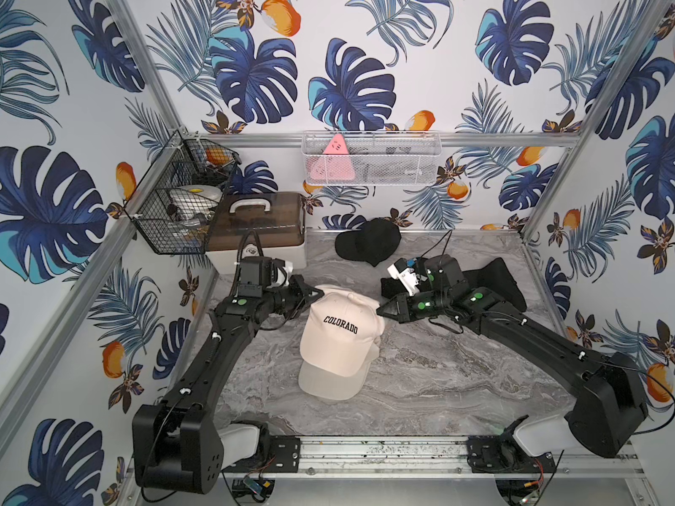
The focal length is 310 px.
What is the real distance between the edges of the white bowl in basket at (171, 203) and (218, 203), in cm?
12.3
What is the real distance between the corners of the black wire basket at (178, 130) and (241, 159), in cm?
19.5
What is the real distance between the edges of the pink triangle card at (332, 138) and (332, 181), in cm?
11.9
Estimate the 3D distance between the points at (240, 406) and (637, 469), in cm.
99.1
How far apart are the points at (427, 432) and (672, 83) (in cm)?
97.6
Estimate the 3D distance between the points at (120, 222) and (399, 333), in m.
0.772
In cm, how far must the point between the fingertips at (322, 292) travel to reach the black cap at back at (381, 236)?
45.9
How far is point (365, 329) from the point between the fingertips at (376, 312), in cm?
5.1
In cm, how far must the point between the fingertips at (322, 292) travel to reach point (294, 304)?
10.6
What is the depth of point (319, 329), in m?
0.756
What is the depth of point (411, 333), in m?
0.967
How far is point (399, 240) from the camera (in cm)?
117.4
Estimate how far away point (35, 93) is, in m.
0.533
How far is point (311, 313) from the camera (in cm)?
78.1
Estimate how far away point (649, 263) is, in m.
0.722
